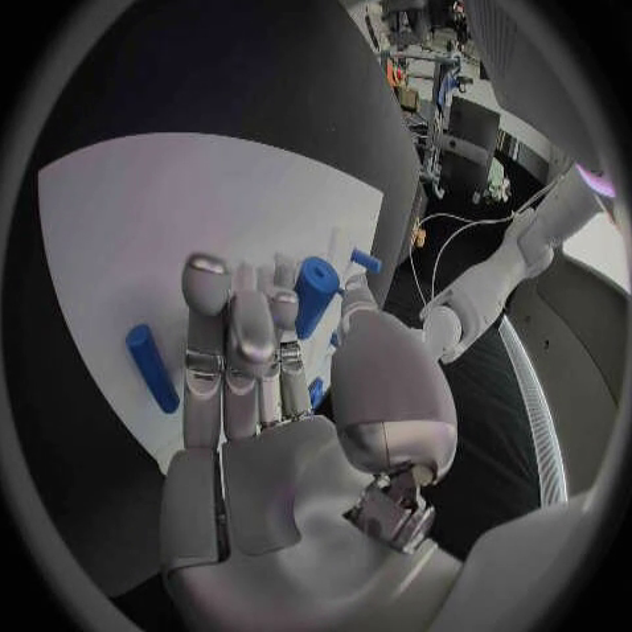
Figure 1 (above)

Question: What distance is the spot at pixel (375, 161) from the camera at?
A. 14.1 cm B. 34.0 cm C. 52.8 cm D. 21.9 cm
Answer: D

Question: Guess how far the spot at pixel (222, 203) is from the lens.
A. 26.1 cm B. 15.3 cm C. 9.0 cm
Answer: C

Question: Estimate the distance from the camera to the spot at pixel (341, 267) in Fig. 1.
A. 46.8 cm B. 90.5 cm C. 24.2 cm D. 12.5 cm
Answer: C

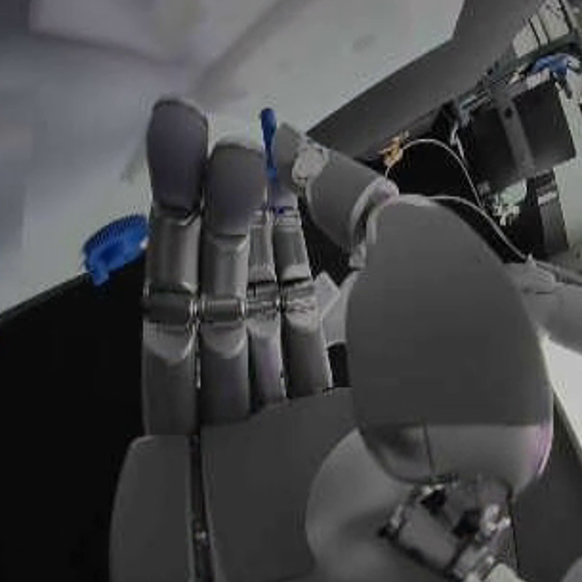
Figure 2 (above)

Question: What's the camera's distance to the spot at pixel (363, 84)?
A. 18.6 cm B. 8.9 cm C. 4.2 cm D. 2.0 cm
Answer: A

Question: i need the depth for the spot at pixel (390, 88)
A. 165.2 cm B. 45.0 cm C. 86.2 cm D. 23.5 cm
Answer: D

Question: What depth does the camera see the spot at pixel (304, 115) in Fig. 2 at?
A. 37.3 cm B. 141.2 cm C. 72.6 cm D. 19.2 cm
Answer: D

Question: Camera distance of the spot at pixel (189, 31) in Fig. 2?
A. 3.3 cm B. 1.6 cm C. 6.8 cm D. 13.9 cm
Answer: C

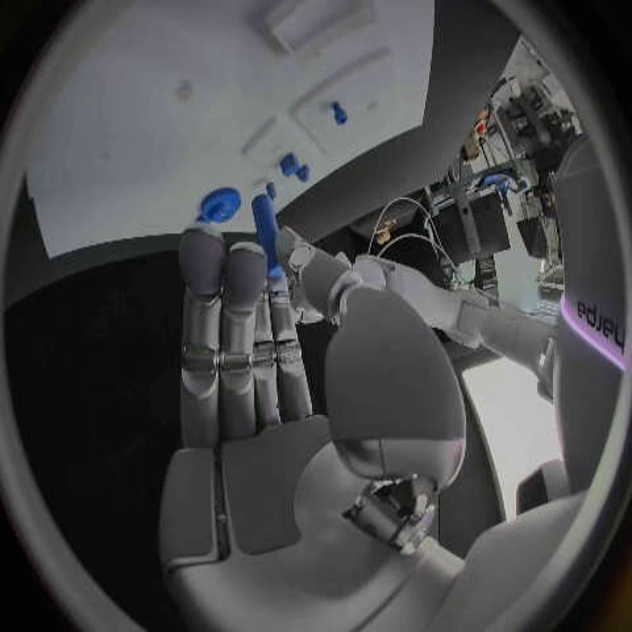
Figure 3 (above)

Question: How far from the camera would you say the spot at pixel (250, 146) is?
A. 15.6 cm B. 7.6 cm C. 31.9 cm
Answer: A

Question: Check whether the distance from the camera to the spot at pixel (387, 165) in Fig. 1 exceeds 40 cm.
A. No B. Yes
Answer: A

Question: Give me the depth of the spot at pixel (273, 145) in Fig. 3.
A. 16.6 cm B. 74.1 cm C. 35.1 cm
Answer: A

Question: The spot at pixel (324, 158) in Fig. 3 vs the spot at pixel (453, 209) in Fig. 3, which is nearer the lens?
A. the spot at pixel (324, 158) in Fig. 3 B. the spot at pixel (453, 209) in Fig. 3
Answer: A

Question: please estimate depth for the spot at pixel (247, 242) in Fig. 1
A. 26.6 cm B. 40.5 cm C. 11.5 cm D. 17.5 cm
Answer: C

